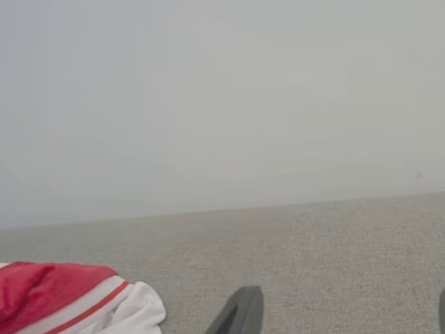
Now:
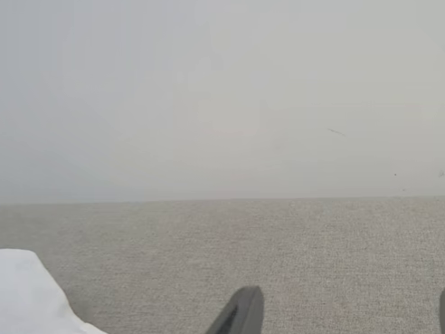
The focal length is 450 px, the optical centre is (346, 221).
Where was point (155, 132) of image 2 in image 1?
[146, 153]
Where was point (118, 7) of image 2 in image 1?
[106, 38]
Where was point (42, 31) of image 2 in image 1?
[35, 63]
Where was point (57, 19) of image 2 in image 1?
[48, 52]
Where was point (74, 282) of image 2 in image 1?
hidden
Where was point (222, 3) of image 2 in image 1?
[204, 28]
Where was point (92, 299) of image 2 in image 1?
hidden
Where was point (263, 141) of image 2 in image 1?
[249, 155]
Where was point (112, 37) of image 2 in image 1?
[101, 66]
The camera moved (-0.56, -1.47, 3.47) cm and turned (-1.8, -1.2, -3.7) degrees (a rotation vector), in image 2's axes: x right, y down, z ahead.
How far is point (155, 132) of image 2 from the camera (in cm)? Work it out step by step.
Same point in image 1: (146, 153)
Lens distortion: small
Without the rotation = (146, 153) rotated by (1.8, 1.2, 3.7) degrees = (161, 127)
Disparity in x = 161 − 155 = 6 px, too small to triangulate
Estimated depth ≈ 59.1 cm
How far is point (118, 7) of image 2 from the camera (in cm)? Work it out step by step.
Same point in image 1: (106, 38)
Lens distortion: small
Without the rotation = (106, 38) rotated by (1.8, 1.2, 3.7) degrees = (127, 8)
Disparity in x = 127 − 118 = 9 px, too small to triangulate
Estimated depth ≈ 51.3 cm
